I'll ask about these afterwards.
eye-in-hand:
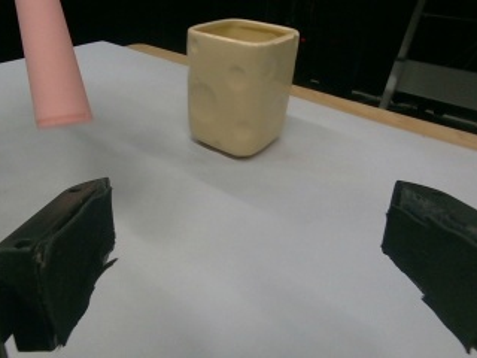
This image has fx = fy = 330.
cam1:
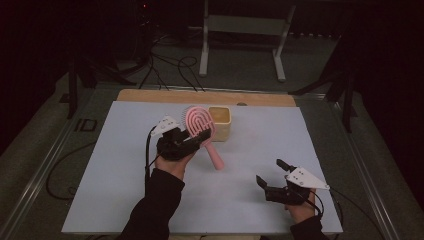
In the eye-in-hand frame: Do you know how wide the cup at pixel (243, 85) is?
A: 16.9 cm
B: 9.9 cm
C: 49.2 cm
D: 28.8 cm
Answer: B
